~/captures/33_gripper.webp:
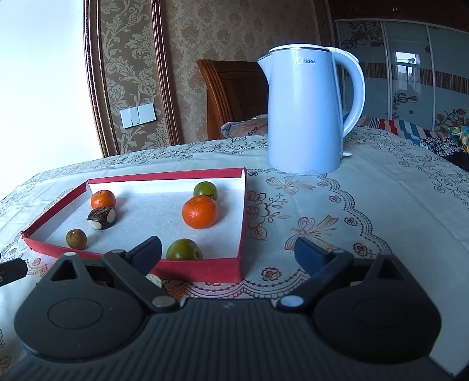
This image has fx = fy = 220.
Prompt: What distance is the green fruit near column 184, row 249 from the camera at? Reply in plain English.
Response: About 185 mm from the camera.

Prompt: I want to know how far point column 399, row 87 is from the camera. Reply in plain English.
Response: 2272 mm.

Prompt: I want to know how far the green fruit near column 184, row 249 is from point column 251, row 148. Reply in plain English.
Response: It's about 399 mm.

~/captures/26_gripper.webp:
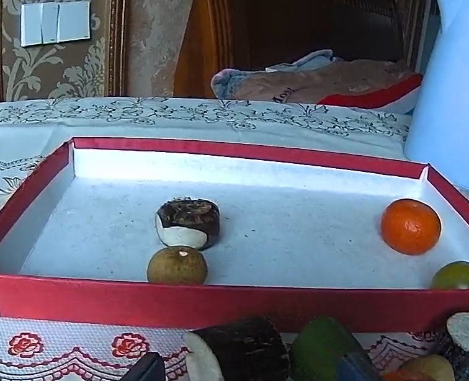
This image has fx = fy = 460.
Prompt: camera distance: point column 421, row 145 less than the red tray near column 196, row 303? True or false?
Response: false

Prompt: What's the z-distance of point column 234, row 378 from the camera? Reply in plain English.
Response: The depth is 168 mm.

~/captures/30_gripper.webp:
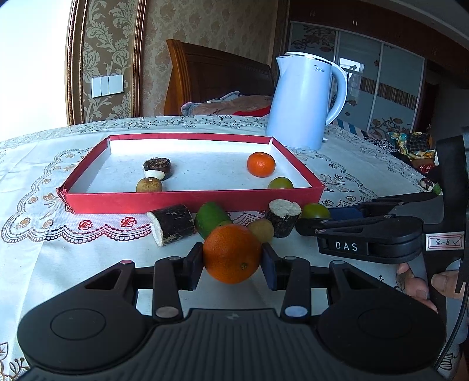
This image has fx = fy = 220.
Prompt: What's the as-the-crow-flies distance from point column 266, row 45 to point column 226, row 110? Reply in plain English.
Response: About 1804 mm.

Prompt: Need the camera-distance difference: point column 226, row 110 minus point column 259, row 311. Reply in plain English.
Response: It's 1106 mm farther away.

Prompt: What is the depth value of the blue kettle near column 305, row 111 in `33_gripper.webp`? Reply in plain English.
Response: I'd say 339 mm.

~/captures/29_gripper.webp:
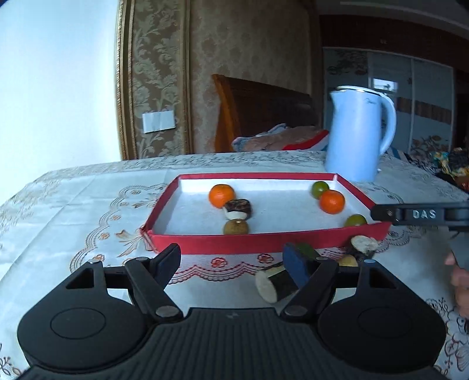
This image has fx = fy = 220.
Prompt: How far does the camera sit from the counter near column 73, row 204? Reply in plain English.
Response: About 358 mm from the camera.

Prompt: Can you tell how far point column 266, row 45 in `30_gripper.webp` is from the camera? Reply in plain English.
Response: Close to 2243 mm.

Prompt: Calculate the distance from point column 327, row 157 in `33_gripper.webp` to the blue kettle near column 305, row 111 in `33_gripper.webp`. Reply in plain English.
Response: It comes to 91 mm.

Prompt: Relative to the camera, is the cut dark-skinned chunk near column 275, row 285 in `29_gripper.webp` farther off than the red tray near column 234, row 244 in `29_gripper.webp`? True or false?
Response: false

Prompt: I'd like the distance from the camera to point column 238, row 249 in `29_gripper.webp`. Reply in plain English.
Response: Point column 238, row 249 in `29_gripper.webp` sits about 241 mm away.

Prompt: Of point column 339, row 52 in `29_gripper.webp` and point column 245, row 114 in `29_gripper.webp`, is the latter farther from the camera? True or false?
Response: false

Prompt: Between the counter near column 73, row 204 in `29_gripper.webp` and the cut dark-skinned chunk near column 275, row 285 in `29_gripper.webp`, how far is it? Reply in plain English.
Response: Roughly 404 mm in a straight line.

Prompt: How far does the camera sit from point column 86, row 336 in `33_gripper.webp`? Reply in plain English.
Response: I'd say 35 mm.

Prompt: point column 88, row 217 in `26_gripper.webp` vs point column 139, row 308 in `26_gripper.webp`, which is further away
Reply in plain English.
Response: point column 88, row 217 in `26_gripper.webp`

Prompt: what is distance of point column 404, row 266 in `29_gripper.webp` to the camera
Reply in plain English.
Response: The depth is 201 mm.

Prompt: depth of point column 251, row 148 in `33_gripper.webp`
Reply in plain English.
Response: Estimated at 543 mm.

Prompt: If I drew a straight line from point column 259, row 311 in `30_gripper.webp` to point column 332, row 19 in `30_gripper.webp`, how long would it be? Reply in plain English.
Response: Best guess: 4067 mm.

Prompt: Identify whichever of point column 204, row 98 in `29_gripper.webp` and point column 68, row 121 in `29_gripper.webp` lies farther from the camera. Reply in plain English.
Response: Point column 204, row 98 in `29_gripper.webp`, I'd say.

